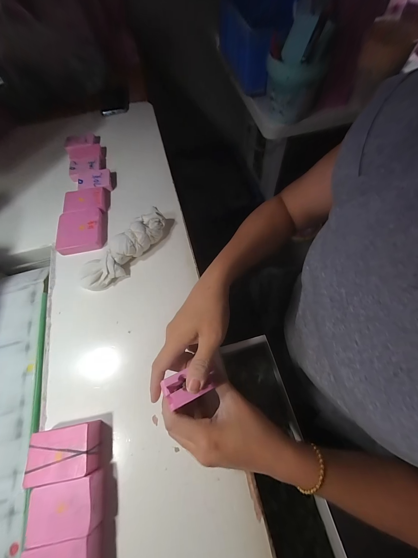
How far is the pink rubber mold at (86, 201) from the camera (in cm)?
48.2
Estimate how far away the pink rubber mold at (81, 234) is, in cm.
44.2
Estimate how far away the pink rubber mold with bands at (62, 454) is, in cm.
27.8
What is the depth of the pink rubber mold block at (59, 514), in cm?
25.6
